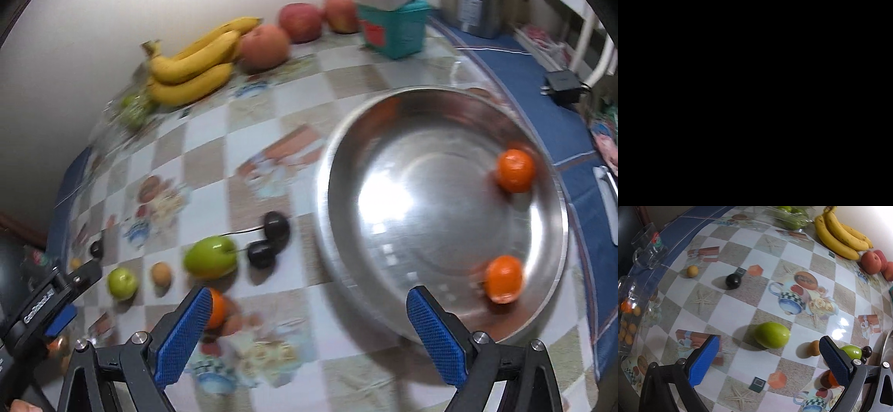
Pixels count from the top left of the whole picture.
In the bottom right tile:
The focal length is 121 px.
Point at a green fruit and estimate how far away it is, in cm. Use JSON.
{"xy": [772, 335], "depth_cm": 15.4}
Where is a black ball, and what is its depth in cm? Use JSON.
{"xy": [733, 281], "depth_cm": 19.6}
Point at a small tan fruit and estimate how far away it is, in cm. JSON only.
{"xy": [814, 348], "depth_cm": 16.5}
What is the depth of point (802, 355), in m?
0.18
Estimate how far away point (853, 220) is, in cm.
26.3
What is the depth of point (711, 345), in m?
0.09
